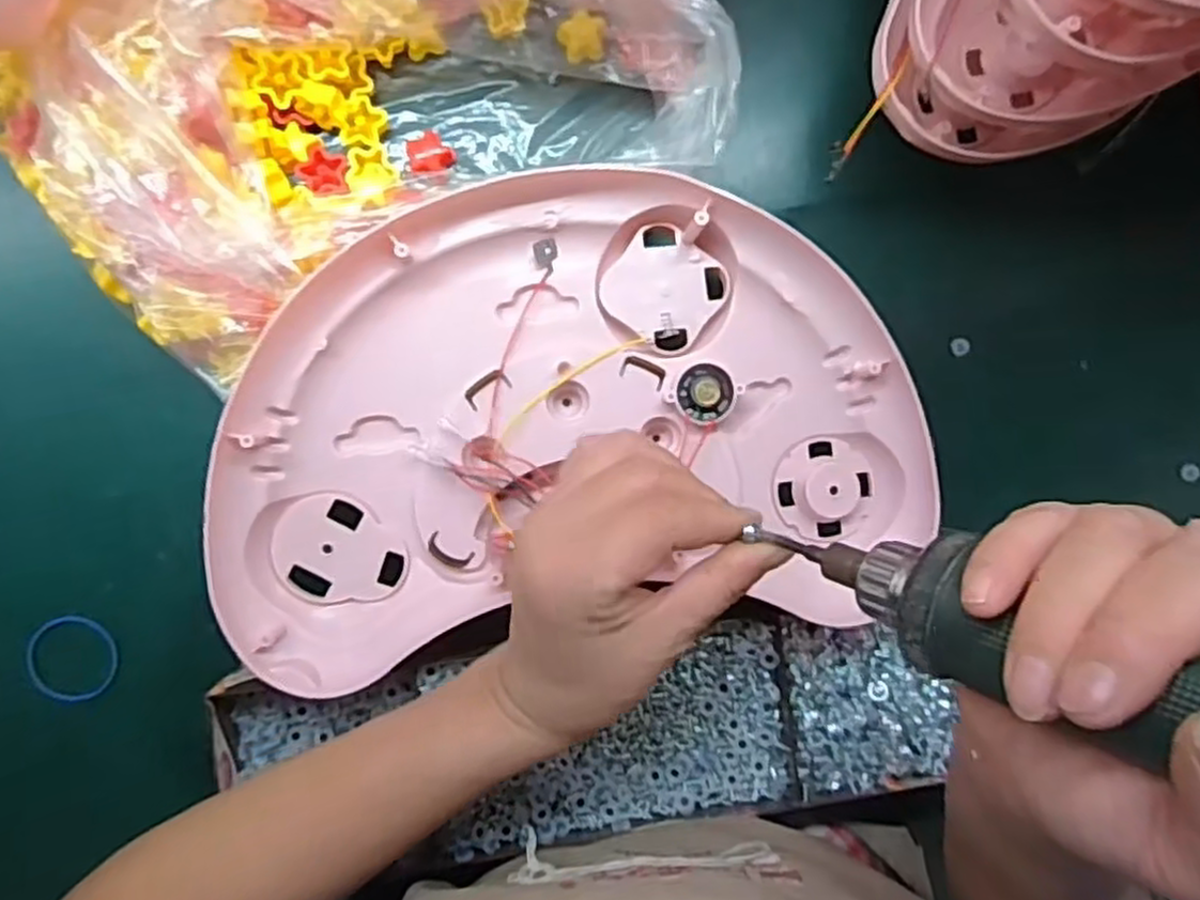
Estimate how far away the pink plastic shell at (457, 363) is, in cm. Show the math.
Opposite edges: (205, 557), (911, 372)
Real size ≈ 35.6 cm
Size in the image = √((911 − 205)² + (557 − 372)²) = 730 px
Focal length ≈ 790 px
Depth = focal length × real size ÷ size in the image = 790 × 35.6 ÷ 730 = 38.5 cm
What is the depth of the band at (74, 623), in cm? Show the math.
Opposite edges: (24, 659), (119, 659)
Real size ≈ 5.0 cm
Size in the image = 119 − 24 = 95 px
Depth = focal length × real size ÷ size in the image = 790 × 5.0 ÷ 95 = 41.6 cm
